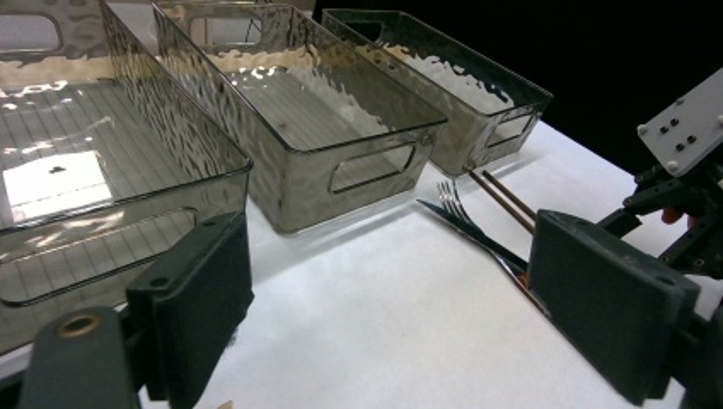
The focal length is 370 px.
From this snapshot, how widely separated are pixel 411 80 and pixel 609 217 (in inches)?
8.84

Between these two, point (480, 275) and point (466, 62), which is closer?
point (480, 275)

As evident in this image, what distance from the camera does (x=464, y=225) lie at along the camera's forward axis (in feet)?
1.05

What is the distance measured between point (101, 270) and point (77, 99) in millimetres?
198

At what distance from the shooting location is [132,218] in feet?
0.56

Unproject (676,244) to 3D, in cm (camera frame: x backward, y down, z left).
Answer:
(-26.6, 2.9, -22.9)

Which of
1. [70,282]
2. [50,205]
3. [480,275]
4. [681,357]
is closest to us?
[681,357]

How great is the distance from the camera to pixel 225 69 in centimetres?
42.8

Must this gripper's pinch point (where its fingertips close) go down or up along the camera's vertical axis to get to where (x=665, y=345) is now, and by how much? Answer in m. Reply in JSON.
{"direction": "down", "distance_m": 0.017}

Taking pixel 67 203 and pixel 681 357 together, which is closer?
pixel 681 357

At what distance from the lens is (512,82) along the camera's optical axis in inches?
18.00

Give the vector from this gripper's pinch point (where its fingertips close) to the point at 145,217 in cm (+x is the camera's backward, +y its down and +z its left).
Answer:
(-6.0, -0.2, 11.1)

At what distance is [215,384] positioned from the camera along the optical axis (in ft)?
0.62

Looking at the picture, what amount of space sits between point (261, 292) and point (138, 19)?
0.30 m

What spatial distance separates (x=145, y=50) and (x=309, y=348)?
0.24 meters

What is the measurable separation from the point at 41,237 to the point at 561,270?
0.604 ft

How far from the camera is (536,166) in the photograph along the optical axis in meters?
0.45

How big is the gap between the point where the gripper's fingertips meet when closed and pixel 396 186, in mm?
215

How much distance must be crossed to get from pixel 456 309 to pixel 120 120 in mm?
317

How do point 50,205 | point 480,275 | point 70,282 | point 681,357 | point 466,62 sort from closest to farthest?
point 681,357 → point 70,282 → point 50,205 → point 480,275 → point 466,62

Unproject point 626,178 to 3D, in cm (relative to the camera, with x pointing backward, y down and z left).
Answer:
(-49.5, -3.7, -35.8)

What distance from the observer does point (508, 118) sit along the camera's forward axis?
372mm

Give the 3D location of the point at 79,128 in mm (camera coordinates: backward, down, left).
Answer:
(-296, -62, 227)

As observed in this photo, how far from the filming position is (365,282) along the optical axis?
0.851 ft

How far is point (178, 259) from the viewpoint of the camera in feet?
0.23

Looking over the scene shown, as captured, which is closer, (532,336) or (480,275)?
(532,336)

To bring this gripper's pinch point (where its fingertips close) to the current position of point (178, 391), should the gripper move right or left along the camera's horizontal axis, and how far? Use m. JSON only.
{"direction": "left", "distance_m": 0.043}
